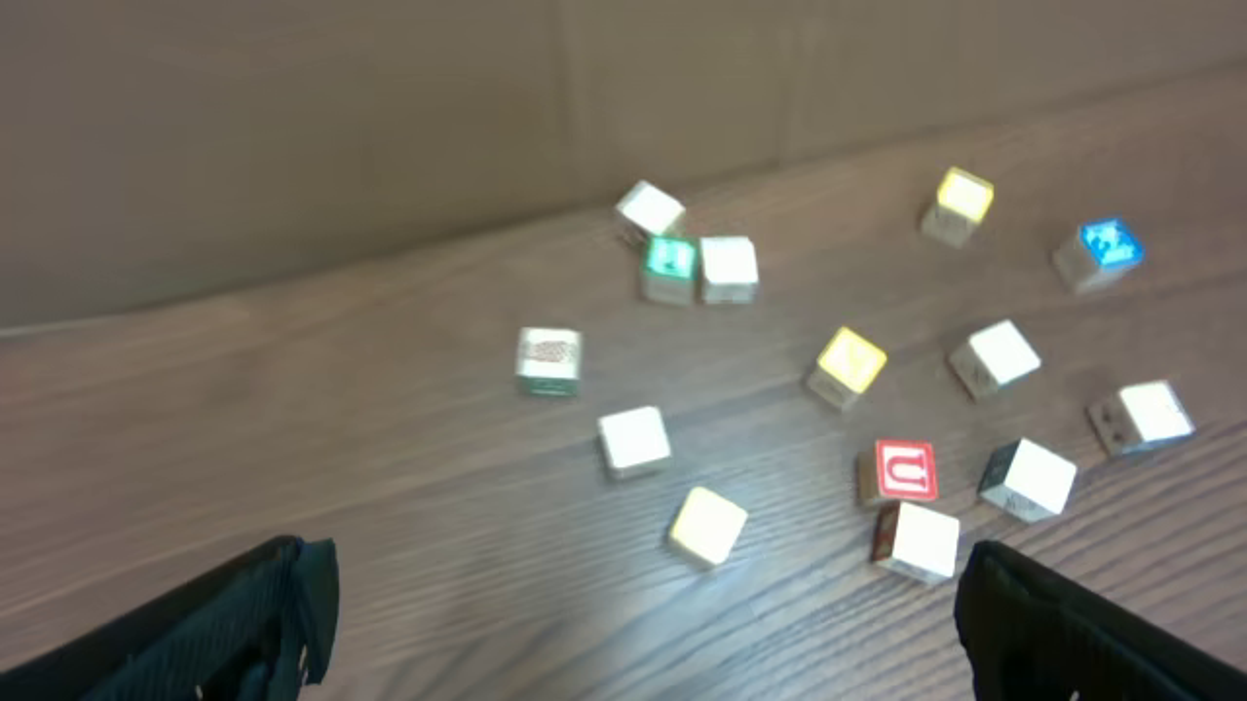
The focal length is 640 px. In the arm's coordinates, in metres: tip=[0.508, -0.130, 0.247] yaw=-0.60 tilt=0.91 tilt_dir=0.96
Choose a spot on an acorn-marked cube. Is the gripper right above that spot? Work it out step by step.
Acorn-marked cube: pixel (1027, 476)
Spot straight below the gripper: (617, 637)
Error right in the picture ≈ 0.214 m
Error up in the picture ≈ 0.076 m
Picture right, in the arm's axes = (cos(yaw), sin(yaw)) = (cos(-0.60), sin(-0.60)) = (0.825, -0.565)
Picture up, in the arm's axes = (-sin(yaw), cos(yaw)) = (0.565, 0.825)
Move = error right × picture right + error up × picture up = 0.214 × (0.825, -0.565) + 0.076 × (0.565, 0.825) = (0.219, -0.058) m
New position = tip + move = (0.508, -0.130) + (0.219, -0.058) = (0.727, -0.188) m
Length of the move = √(0.219² + (-0.058)²) = 0.227 m
Lined up (within 0.02 m)? 0.227 ≥ 0.02, so no
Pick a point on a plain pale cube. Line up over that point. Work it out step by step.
Plain pale cube: pixel (708, 524)
Spot straight below the gripper: (617, 637)
Error right in the picture ≈ 0.045 m
Error up in the picture ≈ 0.051 m
Picture right, in the arm's axes = (cos(yaw), sin(yaw)) = (cos(-0.60), sin(-0.60)) = (0.825, -0.565)
Picture up, in the arm's axes = (-sin(yaw), cos(yaw)) = (0.565, 0.825)
Move = error right × picture right + error up × picture up = 0.045 × (0.825, -0.565) + 0.051 × (0.565, 0.825) = (0.066, 0.017) m
New position = tip + move = (0.508, -0.130) + (0.066, 0.017) = (0.574, -0.113) m
Length of the move = √(0.066² + 0.017²) = 0.068 m
Lined up to begin with (within 0.02 m)? 0.068 ≥ 0.02, so no
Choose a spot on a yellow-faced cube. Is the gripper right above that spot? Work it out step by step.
Yellow-faced cube: pixel (850, 359)
Spot straight below the gripper: (617, 637)
Error right in the picture ≈ 0.130 m
Error up in the picture ≈ 0.143 m
Picture right, in the arm's axes = (cos(yaw), sin(yaw)) = (cos(-0.60), sin(-0.60)) = (0.825, -0.565)
Picture up, in the arm's axes = (-sin(yaw), cos(yaw)) = (0.565, 0.825)
Move = error right × picture right + error up × picture up = 0.130 × (0.825, -0.565) + 0.143 × (0.565, 0.825) = (0.188, 0.045) m
New position = tip + move = (0.508, -0.130) + (0.188, 0.045) = (0.696, -0.085) m
Length of the move = √(0.188² + 0.045²) = 0.193 m
Lined up (within 0.02 m)? 0.193 ≥ 0.02, so no
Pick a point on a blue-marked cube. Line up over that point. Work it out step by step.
Blue-marked cube: pixel (1097, 256)
Spot straight below the gripper: (617, 637)
Error right in the picture ≈ 0.295 m
Error up in the picture ≈ 0.214 m
Picture right, in the arm's axes = (cos(yaw), sin(yaw)) = (cos(-0.60), sin(-0.60)) = (0.825, -0.565)
Picture up, in the arm's axes = (-sin(yaw), cos(yaw)) = (0.565, 0.825)
Move = error right × picture right + error up × picture up = 0.295 × (0.825, -0.565) + 0.214 × (0.565, 0.825) = (0.364, 0.010) m
New position = tip + move = (0.508, -0.130) + (0.364, 0.010) = (0.872, -0.120) m
Length of the move = √(0.364² + 0.010²) = 0.364 m
Lined up to begin with (within 0.02 m)? 0.364 ≥ 0.02, so no
